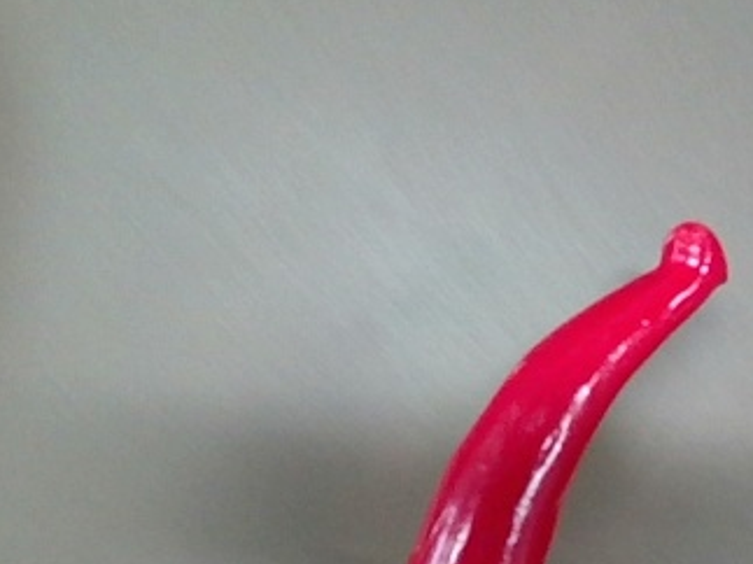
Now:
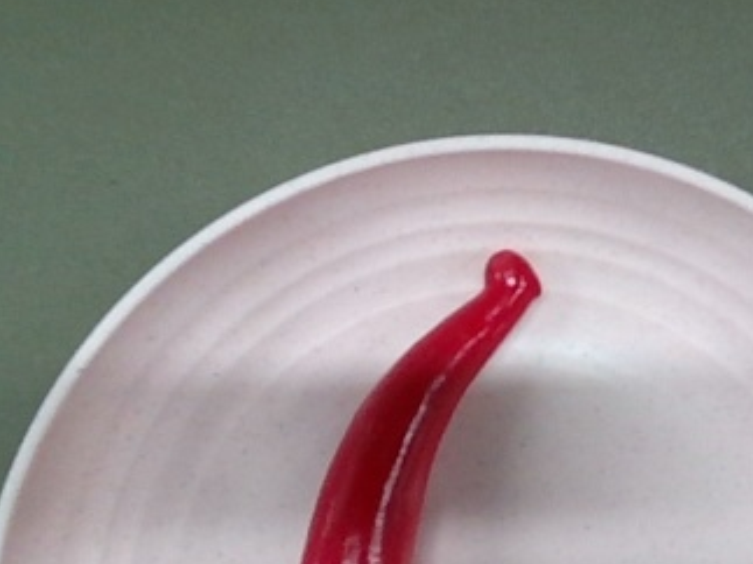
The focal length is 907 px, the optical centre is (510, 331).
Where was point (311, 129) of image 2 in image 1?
out of view
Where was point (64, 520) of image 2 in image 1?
out of view
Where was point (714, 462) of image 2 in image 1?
out of view
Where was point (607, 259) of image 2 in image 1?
out of view
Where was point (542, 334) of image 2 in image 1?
out of view
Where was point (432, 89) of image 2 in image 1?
out of view
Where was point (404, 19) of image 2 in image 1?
out of view
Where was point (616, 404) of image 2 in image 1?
out of view
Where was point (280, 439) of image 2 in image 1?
out of view
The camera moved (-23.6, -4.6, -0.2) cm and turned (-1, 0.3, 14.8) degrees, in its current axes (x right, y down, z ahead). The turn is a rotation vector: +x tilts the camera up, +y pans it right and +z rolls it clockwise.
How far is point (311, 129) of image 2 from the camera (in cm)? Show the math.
Match in image 1: out of view, so can't triangulate
Depth ≈ 19.4 cm
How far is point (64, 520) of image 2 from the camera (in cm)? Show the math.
Match in image 1: out of view, so can't triangulate
Depth ≈ 17.2 cm
